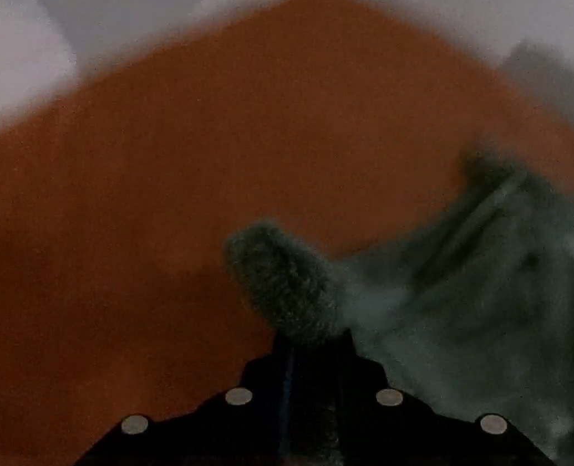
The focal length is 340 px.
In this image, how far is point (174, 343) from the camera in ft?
0.741

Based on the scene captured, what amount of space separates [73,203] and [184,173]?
0.379 ft

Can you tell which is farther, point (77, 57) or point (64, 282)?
point (77, 57)

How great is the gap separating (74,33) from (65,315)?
0.537 meters

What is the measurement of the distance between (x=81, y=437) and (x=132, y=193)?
0.214 metres

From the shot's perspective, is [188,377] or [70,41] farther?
[70,41]

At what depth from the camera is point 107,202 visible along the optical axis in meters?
0.286

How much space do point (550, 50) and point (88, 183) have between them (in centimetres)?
101.9

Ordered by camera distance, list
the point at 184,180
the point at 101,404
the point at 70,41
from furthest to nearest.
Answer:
the point at 70,41 → the point at 184,180 → the point at 101,404

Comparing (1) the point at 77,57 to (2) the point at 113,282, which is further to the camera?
(1) the point at 77,57

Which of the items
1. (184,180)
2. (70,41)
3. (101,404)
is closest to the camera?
(101,404)

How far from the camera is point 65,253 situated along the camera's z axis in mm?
251

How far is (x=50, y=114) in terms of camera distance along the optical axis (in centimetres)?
35.2

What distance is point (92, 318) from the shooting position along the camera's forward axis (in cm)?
22.5

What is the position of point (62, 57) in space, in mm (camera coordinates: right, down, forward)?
(-408, -312, 454)

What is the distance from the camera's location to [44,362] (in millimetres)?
197

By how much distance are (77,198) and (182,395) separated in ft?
0.682

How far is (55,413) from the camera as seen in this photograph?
0.178m

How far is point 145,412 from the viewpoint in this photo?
0.194 m

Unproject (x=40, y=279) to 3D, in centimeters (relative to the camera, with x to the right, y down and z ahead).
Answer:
(-21.0, 3.8, 23.4)

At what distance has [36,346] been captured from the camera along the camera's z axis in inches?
7.96

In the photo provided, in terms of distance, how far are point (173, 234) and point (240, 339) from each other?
0.105 m

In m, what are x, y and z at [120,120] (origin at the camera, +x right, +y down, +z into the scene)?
(-0.198, -0.132, 0.354)
